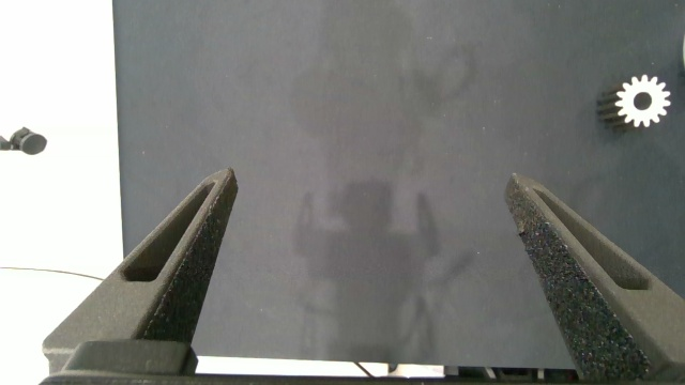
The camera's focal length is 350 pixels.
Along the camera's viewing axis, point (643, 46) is 0.307 m out.
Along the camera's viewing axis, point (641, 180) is 0.313 m out.
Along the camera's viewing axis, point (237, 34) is 0.331 m out.
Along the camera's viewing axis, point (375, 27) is 0.322 m out.
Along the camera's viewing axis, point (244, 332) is 0.348 m out.
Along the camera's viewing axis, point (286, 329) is 0.344 m out.
